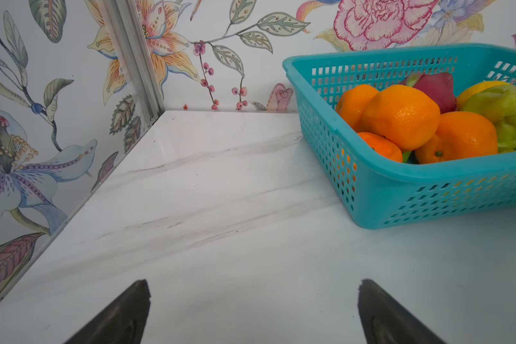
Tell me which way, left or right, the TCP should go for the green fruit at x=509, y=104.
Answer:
Pretty sure it's right.
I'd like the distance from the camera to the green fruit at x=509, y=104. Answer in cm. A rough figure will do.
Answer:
Looks like 23 centimeters.
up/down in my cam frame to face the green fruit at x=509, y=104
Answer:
Move up in the image.
